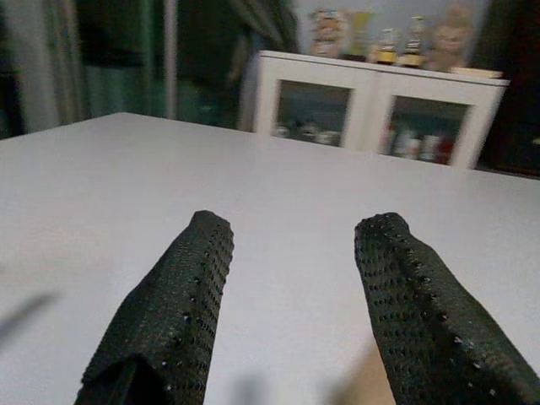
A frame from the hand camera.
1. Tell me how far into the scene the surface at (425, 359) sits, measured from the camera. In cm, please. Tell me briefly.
Approximately 6.4 cm.
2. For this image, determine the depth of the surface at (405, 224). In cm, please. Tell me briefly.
About 8.9 cm from the camera.
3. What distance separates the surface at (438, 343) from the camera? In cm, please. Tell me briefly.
Estimated at 6.1 cm.
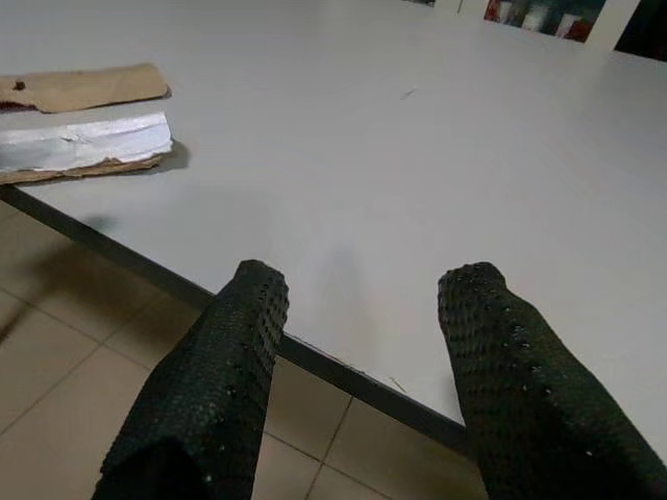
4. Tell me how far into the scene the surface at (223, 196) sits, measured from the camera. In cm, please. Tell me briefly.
Approximately 21.1 cm.
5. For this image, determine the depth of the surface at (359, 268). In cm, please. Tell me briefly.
About 18.3 cm from the camera.
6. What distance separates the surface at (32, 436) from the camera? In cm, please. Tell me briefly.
Estimated at 77.4 cm.
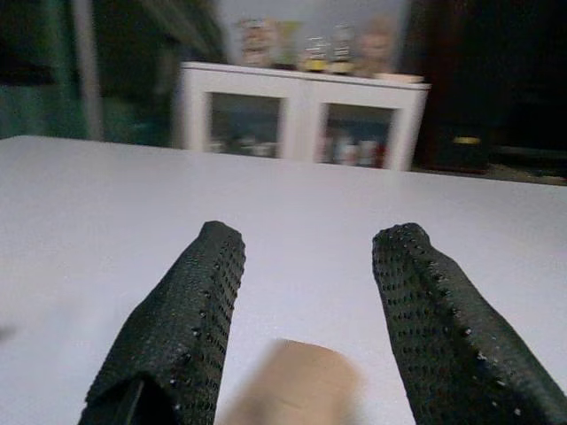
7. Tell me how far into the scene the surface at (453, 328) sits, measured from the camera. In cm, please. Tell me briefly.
Approximately 6.3 cm.
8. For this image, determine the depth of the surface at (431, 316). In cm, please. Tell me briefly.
About 6.9 cm from the camera.
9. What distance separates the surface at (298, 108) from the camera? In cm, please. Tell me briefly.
Estimated at 103.7 cm.
